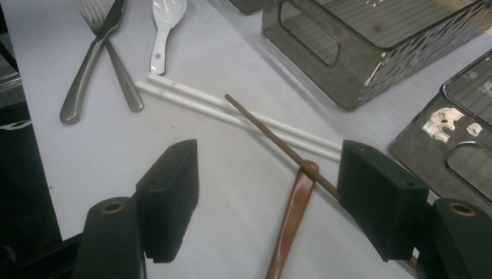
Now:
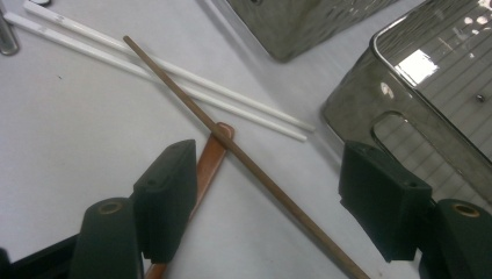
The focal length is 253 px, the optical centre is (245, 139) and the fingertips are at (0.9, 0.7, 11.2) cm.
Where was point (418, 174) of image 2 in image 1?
out of view
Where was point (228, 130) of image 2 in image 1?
[313, 166]
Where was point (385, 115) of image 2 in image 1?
[459, 148]
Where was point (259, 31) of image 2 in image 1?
[328, 88]
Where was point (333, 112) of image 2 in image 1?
[402, 150]
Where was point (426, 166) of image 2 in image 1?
out of view
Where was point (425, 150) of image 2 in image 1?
out of view
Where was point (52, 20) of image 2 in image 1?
[168, 85]
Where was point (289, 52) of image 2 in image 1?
[355, 103]
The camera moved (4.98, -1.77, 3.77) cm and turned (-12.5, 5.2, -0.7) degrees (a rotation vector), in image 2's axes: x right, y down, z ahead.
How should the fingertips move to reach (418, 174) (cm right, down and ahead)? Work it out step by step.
Match in image 1: out of view, so can't triangulate
Depth by eye ~ 14.8 cm
Right of the camera = (x - centre x) * depth / focal length = (418 - 245) * 14.8 / 253 = 10.1 cm
Down from the camera = (y - centre y) * depth / focal length = (174 - 139) * 14.8 / 253 = 2.0 cm
From the fingertips = (right, down, depth) - fingertips = (10.1, 2.0, 14.8) - (0.9, 0.7, 11.2) = (9.2, 1.3, 3.6) cm
Between the fingers? no
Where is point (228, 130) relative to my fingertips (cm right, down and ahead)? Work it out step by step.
Match in image 1: (313, 166)
Lens distortion: small
Corrected for the turn = (313, 166) rotated by (12.5, -5.2, 0.7) degrees = (289, 111)
Disparity in x = 289 - 228 = 61 px
Pixels from centre = 289 - 245 = 44 px
Depth = (focal length * move right - pixels from centre * move ahead) / disparity = (253 * 4.98 - 44 * 3.77) / 61 = (1259.94 - 165.88) / 61 = 1094.06 / 61 = 17.9 cm
Right of the camera = (x - centre x) * depth / focal length = (228 - 245) * 17.9 / 253 = -1.2 cm
Down from the camera = (y - centre y) * depth / focal length = (130 - 139) * 17.9 / 253 = -0.6 cm
From the fingertips = (right, down, depth) - fingertips = (-1.2, -0.6, 17.9) - (0.9, 0.7, 11.2) = (-2.1, -1.3, 6.7) cm
Between the fingers? no
